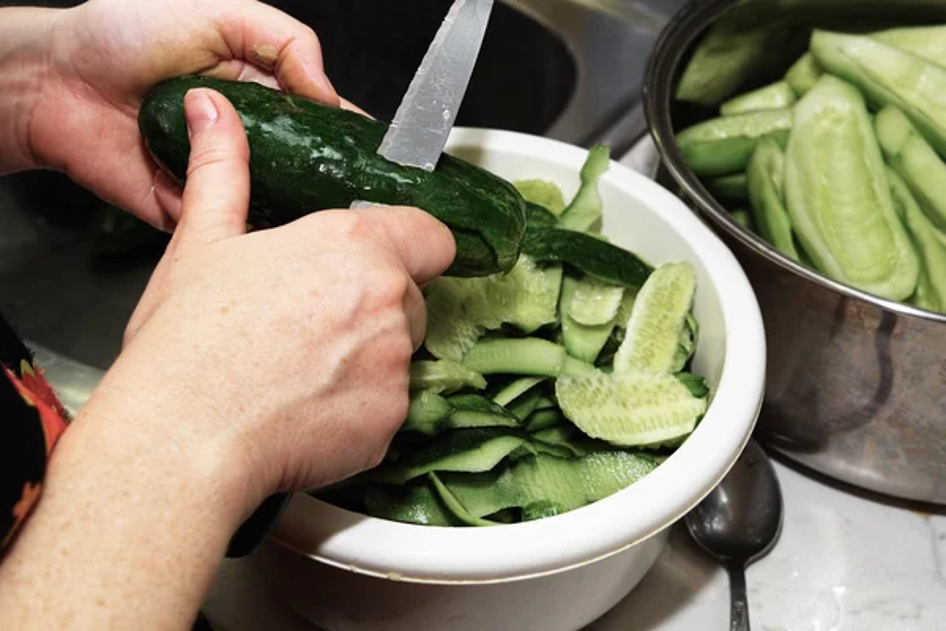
What's the z-distance of the light green cucumber at pixel (845, 194) from the camera? Give it in cm. Answer in a sentence.
It's roughly 70.1 cm from the lens.
Estimate the camera's range to the surface at (845, 172). Give it in cm. Tell me briefly.
Looks like 70.5 cm.
Is the surface at (863, 344) less than 100 cm away from where the picture was taken?
yes
How far from the camera would you say the surface at (847, 412) is? Give it in cm. Answer in a sentence.
Its depth is about 65.5 cm.
In the actual world, the light green cucumber at pixel (845, 194) is how far from the surface at (845, 172)? Give it in cm. Answer in a sentence.
The distance is about 1.2 cm.
The surface at (549, 486) closer than 90 cm to the lens?
yes
